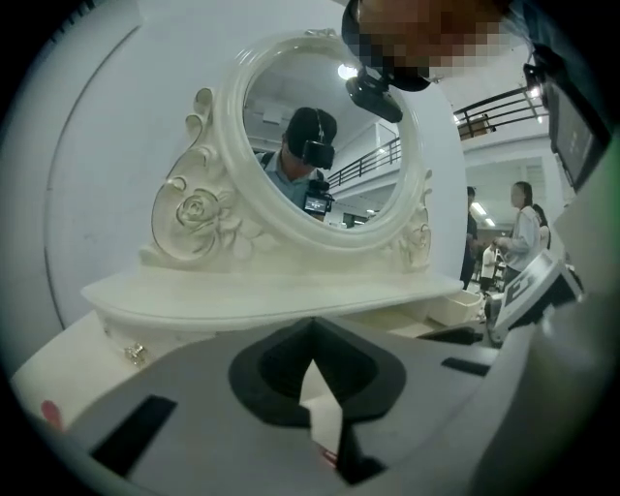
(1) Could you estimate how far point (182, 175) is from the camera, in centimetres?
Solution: 16.0
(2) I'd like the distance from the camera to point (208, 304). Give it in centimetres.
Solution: 12.9
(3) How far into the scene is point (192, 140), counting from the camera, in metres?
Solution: 0.159
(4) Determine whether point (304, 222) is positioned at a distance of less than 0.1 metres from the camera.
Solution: no
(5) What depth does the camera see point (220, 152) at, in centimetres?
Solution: 17.5
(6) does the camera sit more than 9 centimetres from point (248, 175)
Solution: yes
